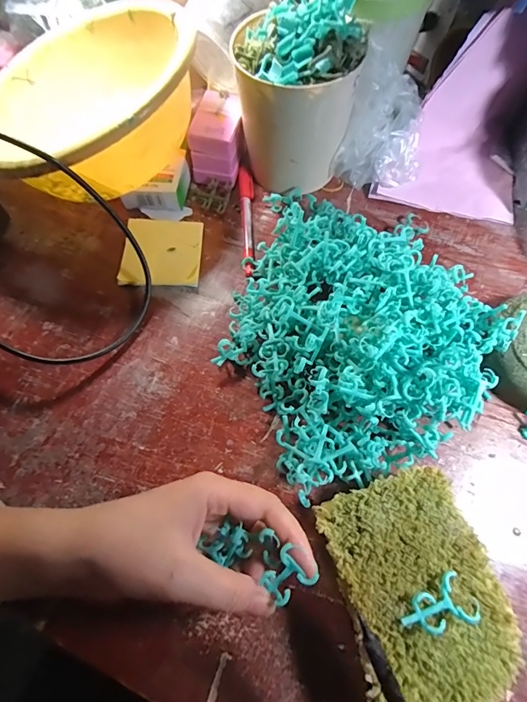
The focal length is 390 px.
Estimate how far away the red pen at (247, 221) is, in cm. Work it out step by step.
Opposite edges: (243, 166), (251, 276)
Physical span parallel to the image plane: about 11.0 cm
Span in the image = sqrt((251 - 243)^2 + (276 - 166)^2) = 110 px
Distance from the camera = focal length * physical span / span in the image = 390 * 11.0 / 110 = 39.0 cm
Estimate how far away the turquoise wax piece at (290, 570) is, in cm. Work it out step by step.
Opposite edges: (280, 607), (317, 572)
Physical span parallel to the image plane: about 3.0 cm
Span in the image = sqrt((317 - 280)^2 + (607 - 572)^2) = 51 px
Distance from the camera = focal length * physical span / span in the image = 390 * 3.0 / 51 = 22.9 cm
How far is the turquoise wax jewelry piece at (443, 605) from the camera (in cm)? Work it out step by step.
Opposite edges: (400, 619), (457, 576)
Physical span parallel to the image plane: about 4.0 cm
Span in the image = sqrt((457 - 400)^2 + (619 - 576)^2) = 71 px
Distance from the camera = focal length * physical span / span in the image = 390 * 4.0 / 71 = 22.0 cm
